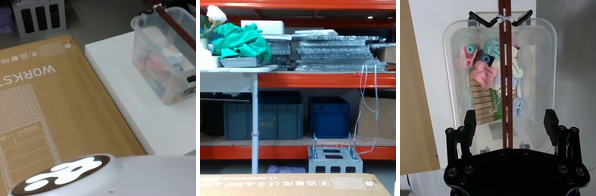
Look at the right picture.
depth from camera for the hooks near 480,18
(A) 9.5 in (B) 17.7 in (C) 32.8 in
A

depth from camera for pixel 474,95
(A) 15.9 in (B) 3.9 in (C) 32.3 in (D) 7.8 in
A

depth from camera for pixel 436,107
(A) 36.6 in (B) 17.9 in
B

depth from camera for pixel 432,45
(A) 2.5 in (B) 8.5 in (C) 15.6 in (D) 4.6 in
C

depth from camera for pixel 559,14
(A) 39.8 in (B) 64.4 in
A

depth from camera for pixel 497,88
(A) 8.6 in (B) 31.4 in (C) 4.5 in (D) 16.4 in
D

